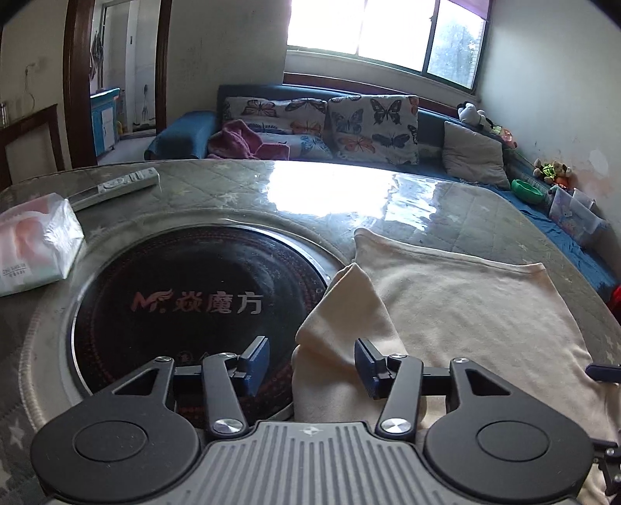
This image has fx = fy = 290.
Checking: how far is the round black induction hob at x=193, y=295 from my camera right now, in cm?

approx. 22.6 centimeters

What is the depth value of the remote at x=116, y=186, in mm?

approx. 328 millimeters

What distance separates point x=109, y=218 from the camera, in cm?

approx. 29.3 centimeters

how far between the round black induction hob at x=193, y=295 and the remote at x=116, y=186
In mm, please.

approx. 249 millimeters

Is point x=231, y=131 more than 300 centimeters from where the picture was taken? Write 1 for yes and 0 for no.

0

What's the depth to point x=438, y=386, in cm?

approx. 8.8 centimeters

